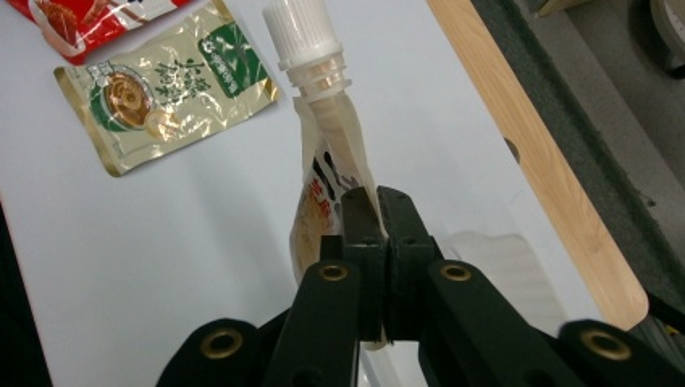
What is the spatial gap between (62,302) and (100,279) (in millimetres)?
32

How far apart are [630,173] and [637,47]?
23.03 inches

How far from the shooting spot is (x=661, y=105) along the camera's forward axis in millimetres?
1359

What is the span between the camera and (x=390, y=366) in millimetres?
321

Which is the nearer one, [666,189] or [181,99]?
[181,99]

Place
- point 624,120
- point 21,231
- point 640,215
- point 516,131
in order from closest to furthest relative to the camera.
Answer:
point 21,231, point 516,131, point 640,215, point 624,120

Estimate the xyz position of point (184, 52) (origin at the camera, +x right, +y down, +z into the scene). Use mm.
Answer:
(-162, -146, 361)

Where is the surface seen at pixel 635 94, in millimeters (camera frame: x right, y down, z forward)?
(1141, -384, 1351)

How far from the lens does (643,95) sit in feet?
4.445

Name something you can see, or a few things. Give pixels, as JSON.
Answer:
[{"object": "spouted sauce pouch", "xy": [327, 173]}]

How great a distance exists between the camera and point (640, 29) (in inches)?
57.39

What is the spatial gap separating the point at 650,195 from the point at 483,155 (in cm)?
123.7

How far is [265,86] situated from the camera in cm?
36.3

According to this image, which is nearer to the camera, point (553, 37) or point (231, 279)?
point (231, 279)

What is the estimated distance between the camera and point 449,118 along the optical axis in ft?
1.355

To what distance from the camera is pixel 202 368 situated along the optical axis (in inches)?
2.01

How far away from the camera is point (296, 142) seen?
36.6 centimetres

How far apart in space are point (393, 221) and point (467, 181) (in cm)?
33.4
